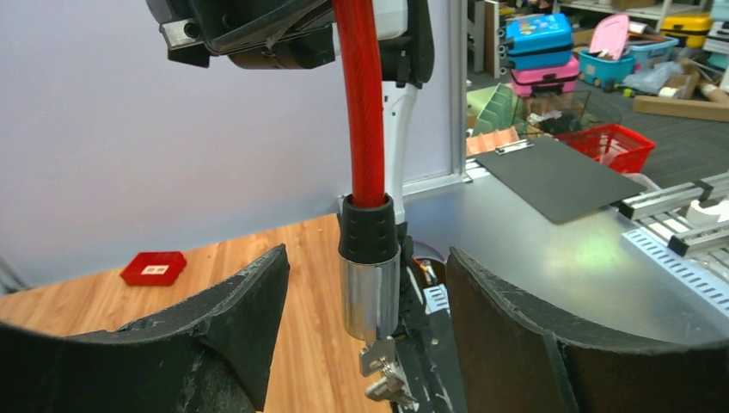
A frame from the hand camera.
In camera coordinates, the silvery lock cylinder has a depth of 135mm.
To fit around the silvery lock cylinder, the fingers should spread 23mm.
